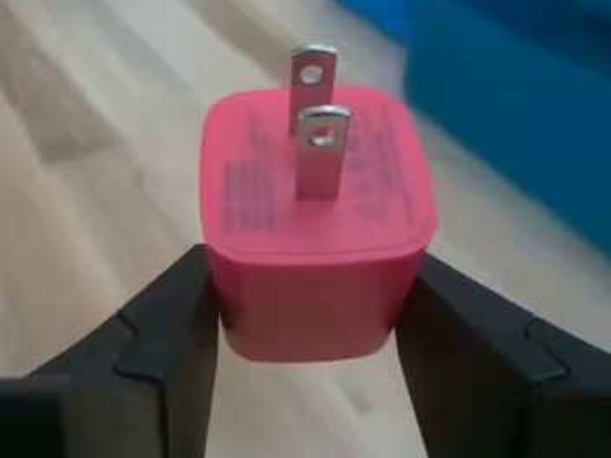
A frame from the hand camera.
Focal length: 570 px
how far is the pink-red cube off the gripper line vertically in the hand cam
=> up: 2.1cm
